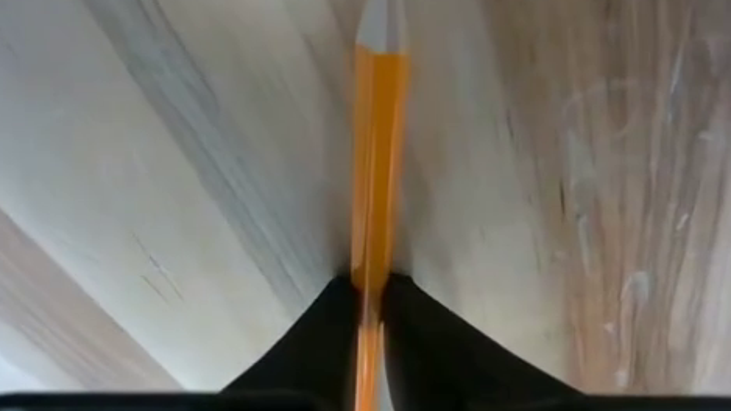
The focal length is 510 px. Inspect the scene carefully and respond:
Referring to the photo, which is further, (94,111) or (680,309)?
(680,309)

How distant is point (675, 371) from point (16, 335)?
155 millimetres

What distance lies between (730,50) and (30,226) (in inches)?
4.70

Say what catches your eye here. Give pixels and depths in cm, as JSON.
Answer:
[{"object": "orange pencil", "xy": [374, 129], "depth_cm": 7.9}]

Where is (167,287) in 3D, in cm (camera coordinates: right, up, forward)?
(-4.2, -1.7, 10.4)

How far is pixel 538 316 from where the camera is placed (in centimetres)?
10.5

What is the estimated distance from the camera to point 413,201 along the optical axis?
8.7 cm

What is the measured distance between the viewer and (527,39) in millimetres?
69

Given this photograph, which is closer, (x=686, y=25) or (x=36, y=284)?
(x=686, y=25)

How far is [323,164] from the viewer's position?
0.083 meters

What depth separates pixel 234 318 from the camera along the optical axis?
0.110m

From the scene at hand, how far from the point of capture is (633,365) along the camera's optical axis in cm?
11.3

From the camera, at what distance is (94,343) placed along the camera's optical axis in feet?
0.390

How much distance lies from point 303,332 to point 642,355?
0.078 metres

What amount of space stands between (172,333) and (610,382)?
0.332 feet

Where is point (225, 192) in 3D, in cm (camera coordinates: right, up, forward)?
(-2.5, 0.2, 8.7)

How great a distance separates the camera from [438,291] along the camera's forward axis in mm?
102
